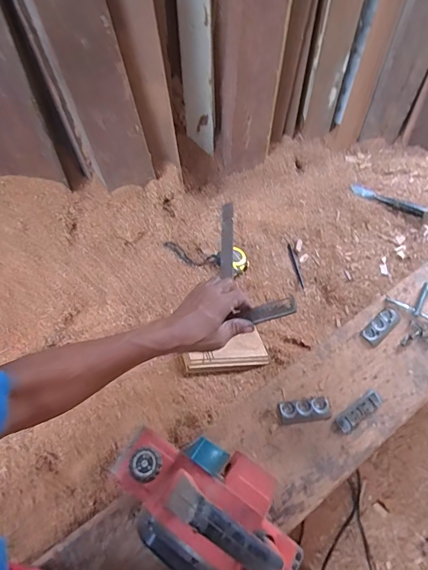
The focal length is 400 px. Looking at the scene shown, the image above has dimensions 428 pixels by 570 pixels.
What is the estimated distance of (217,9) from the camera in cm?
83.3

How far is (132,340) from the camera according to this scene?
52.3 cm

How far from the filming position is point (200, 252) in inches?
35.99

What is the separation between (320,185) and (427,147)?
1.655ft

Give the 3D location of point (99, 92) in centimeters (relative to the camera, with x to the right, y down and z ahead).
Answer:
(-21.4, -36.4, 71.7)

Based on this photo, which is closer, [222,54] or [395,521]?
[222,54]

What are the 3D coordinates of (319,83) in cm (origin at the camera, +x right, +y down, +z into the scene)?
(30.2, -58.3, 107.8)

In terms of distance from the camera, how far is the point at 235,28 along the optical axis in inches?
32.77

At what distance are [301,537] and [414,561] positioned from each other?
0.283 m

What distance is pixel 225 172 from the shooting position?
1.100 m

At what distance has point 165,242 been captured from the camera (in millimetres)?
890

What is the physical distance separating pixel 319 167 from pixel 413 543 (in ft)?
3.421

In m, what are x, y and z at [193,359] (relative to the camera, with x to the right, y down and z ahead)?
(-0.034, 0.124, 0.714)

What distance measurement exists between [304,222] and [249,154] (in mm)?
245

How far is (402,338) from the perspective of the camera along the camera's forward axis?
70.6 centimetres

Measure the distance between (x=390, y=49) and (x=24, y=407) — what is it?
1.215 m

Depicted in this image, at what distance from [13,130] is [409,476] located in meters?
1.307

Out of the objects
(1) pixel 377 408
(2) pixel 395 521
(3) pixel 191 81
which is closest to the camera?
(1) pixel 377 408

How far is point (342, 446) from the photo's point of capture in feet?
2.087

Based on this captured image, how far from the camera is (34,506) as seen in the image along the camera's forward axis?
2.003 ft

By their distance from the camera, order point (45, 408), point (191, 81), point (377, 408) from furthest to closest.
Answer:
point (191, 81) → point (377, 408) → point (45, 408)

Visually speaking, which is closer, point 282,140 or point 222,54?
point 222,54

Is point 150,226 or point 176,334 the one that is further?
point 150,226
